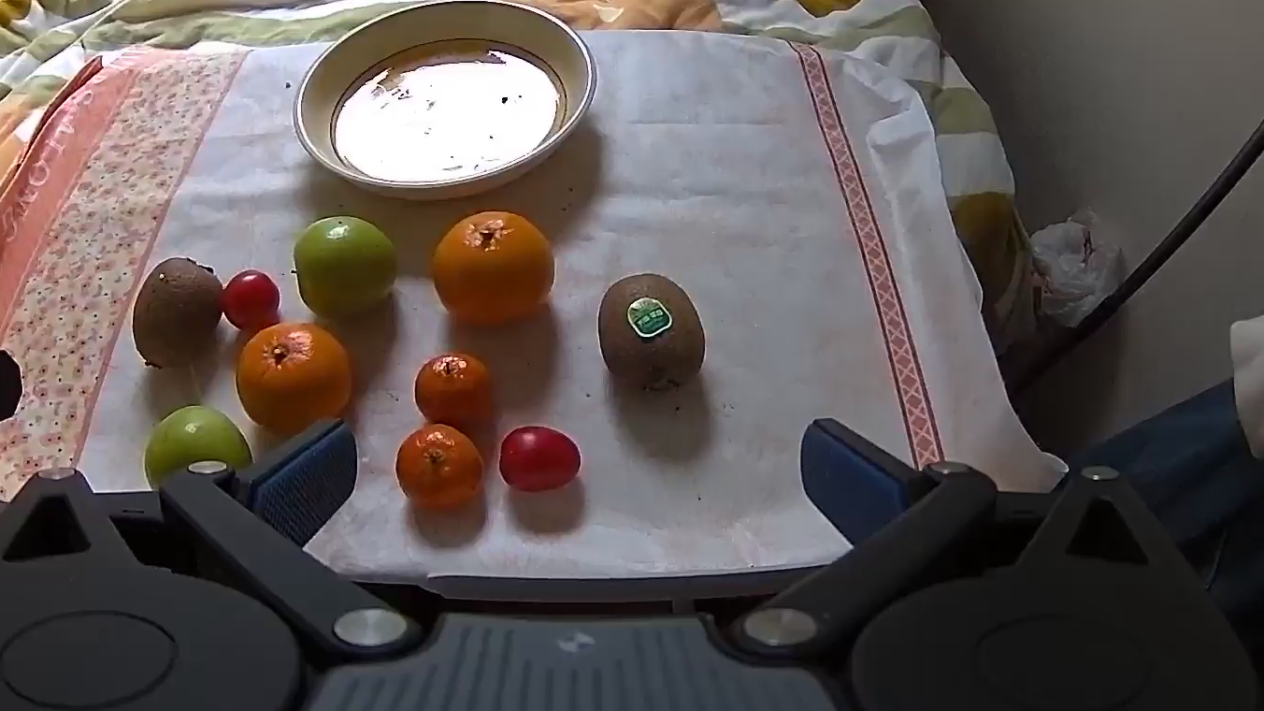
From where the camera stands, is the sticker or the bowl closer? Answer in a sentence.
The sticker sits closer.
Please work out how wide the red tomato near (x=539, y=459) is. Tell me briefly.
0.037 metres or so.
